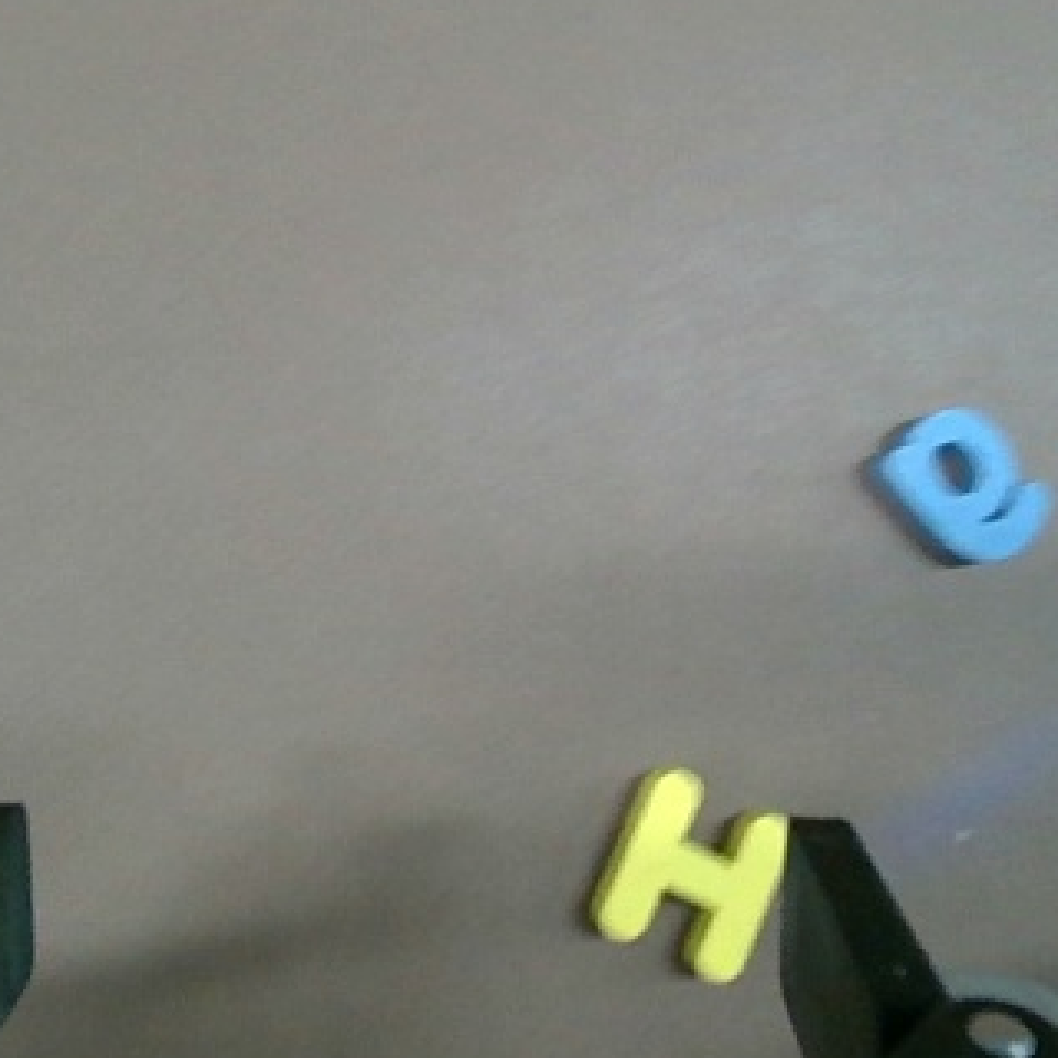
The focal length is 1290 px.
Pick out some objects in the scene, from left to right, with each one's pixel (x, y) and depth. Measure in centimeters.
1. yellow letter H: [732, 887], 23.8 cm
2. blue letter: [953, 474], 26.4 cm

